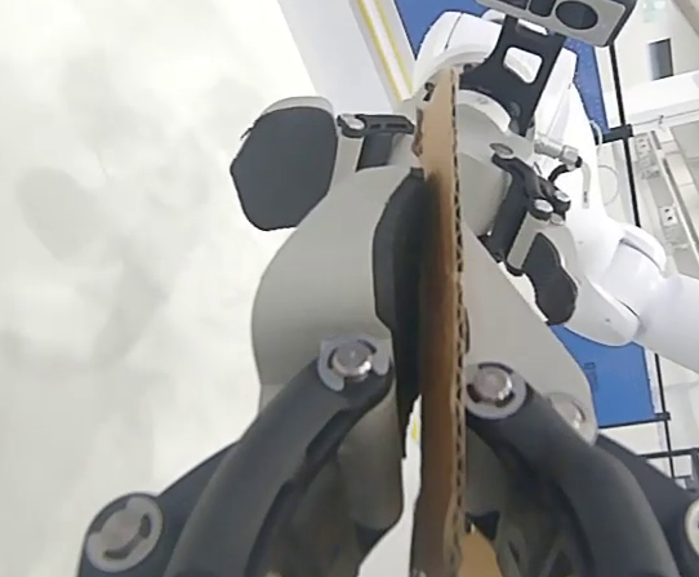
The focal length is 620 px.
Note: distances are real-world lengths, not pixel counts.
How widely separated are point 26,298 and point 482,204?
0.215 m

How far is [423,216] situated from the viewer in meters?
0.124

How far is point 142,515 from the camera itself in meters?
0.078

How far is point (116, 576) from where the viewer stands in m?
0.073

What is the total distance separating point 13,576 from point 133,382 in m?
0.110

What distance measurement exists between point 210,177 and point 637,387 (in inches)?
157.13

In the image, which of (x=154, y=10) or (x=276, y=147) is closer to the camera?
(x=276, y=147)

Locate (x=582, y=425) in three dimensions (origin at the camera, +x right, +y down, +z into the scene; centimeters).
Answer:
(3.2, 1.9, 8.5)

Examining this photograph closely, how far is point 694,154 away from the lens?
6.015 meters

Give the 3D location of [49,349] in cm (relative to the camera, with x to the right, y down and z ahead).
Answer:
(-14.2, 2.8, 31.5)

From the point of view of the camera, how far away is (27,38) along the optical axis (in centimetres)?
32.1

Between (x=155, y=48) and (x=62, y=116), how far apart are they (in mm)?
110

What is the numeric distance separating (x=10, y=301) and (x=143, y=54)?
19.4 centimetres

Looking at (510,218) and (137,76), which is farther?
(137,76)

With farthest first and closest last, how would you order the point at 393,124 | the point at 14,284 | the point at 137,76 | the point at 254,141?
the point at 137,76, the point at 14,284, the point at 393,124, the point at 254,141

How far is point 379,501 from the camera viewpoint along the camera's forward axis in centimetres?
9.8

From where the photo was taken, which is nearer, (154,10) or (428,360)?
(428,360)

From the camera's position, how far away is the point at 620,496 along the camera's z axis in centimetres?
7.0

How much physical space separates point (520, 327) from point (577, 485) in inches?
1.35

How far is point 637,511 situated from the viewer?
6.8 cm

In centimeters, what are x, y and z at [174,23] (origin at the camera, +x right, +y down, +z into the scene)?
(-12.7, -19.1, 44.6)

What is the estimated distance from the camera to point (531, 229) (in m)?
0.257

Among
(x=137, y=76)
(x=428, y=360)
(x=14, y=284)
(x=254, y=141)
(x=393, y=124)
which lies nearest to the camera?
(x=428, y=360)
